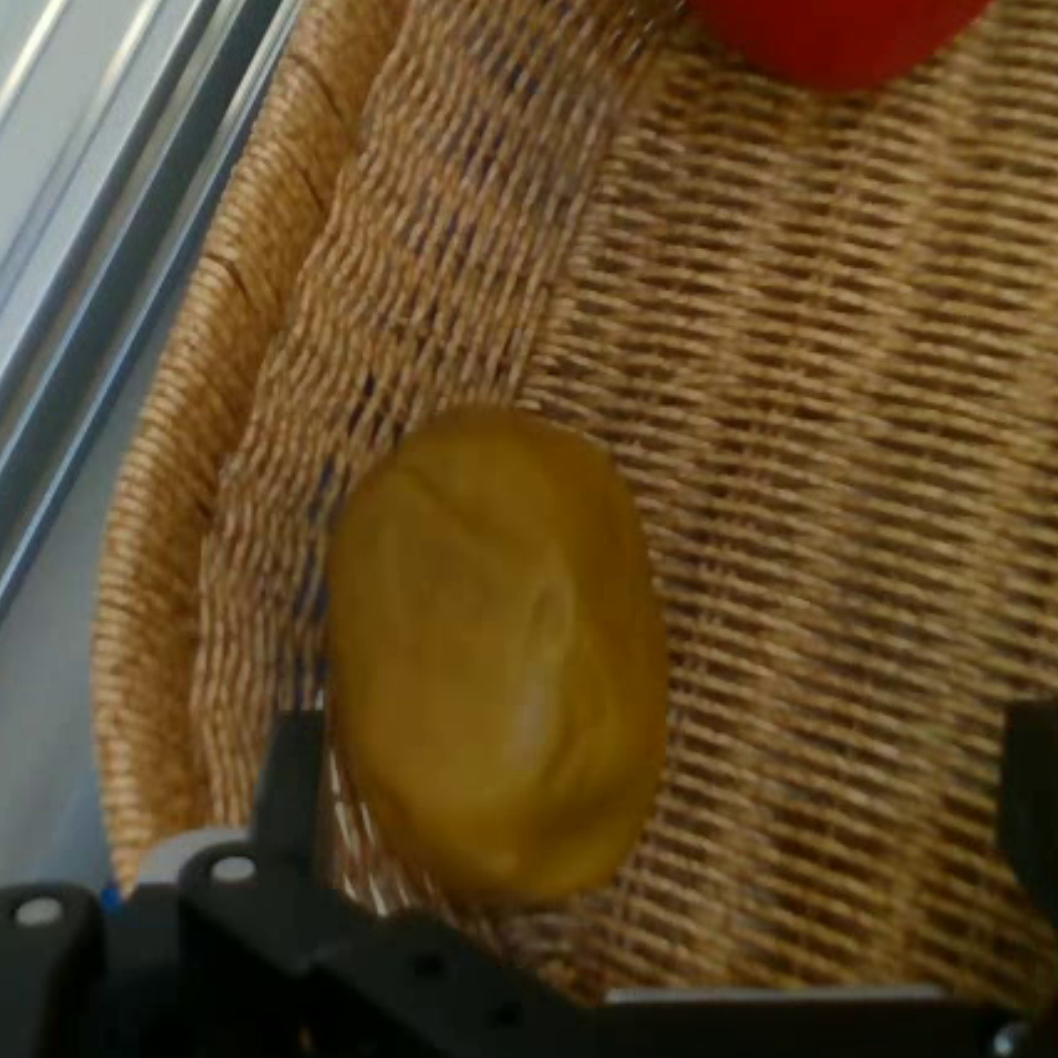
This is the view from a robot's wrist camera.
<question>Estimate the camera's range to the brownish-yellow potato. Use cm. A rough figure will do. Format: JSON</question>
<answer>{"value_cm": 25}</answer>
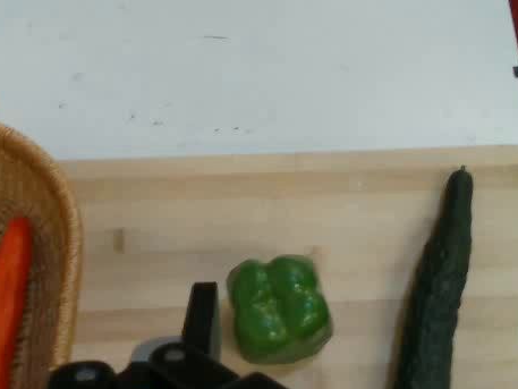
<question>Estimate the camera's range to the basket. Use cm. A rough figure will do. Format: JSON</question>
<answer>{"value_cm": 49}</answer>
